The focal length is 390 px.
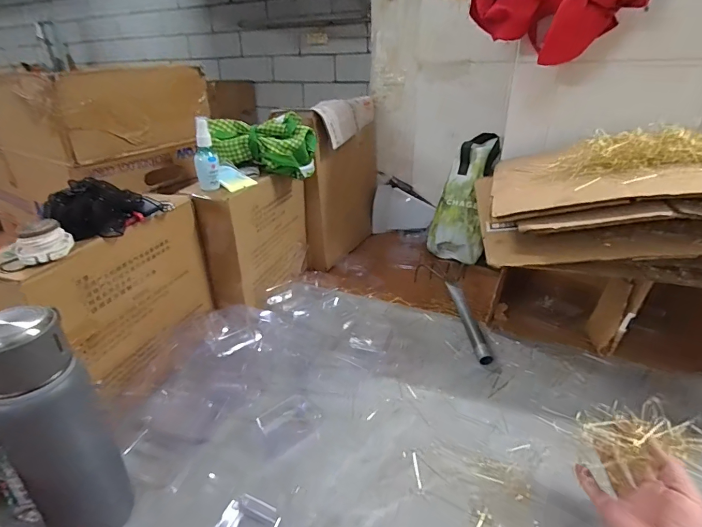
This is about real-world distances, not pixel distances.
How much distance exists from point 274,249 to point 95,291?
366 millimetres

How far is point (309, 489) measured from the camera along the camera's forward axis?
502 millimetres

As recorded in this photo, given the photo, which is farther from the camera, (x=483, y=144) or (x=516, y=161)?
(x=483, y=144)

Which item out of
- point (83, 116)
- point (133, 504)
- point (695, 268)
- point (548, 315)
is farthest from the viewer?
point (548, 315)

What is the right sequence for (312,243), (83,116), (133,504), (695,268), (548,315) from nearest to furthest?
(133,504) < (695,268) < (83,116) < (548,315) < (312,243)

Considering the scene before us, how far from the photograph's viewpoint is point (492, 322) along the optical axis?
77.7cm

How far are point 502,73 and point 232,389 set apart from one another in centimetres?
91.8

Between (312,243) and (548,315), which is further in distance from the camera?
(312,243)

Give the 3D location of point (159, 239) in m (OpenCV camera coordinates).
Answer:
(-0.299, -0.038, 0.599)

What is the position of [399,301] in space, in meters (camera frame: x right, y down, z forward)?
(0.104, 0.082, 0.870)

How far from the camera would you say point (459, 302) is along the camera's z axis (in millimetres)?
798

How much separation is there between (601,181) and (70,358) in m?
0.698

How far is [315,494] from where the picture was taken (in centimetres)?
49.7

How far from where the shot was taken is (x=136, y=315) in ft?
1.926

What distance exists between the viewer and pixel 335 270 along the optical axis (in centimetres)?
100.9

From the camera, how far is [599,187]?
0.564 m

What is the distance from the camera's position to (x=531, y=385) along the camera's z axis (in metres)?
0.638

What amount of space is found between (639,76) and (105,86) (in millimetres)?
1011

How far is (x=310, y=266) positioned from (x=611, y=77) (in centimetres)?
74.8

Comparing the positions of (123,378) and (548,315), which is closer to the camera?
(123,378)

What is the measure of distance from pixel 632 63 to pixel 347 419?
0.844 meters

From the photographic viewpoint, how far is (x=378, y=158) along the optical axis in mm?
1167

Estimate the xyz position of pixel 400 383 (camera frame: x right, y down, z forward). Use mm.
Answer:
(78, 193, 651)
